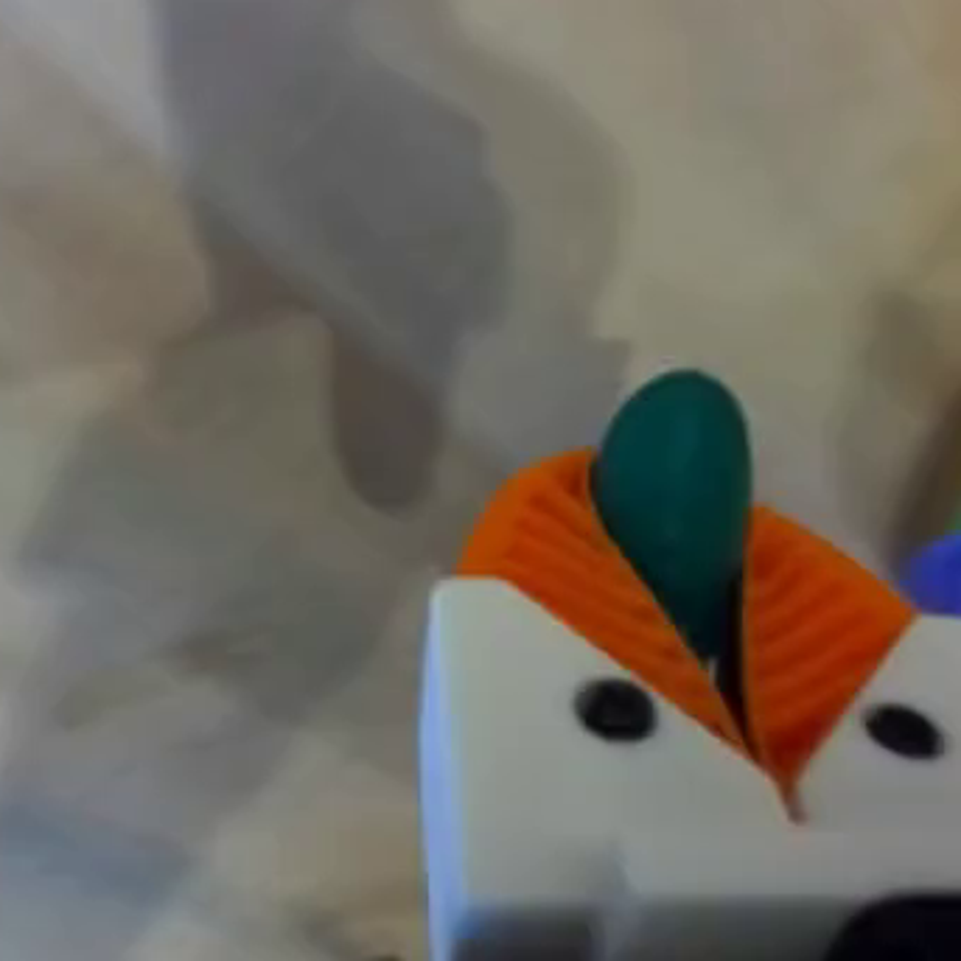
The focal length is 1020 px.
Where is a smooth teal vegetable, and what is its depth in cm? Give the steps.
Location: (679, 500)
Opposite edges: (609, 537), (746, 537)
Apparent size = 746 - 609 = 137 px
True size ≈ 2.0 cm
Distance from the camera = focal length · true size / apparent size = 1020 · 2.0 / 137 = 14.9 cm
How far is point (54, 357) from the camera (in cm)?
21.6
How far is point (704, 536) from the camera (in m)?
0.147
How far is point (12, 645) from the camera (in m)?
0.242
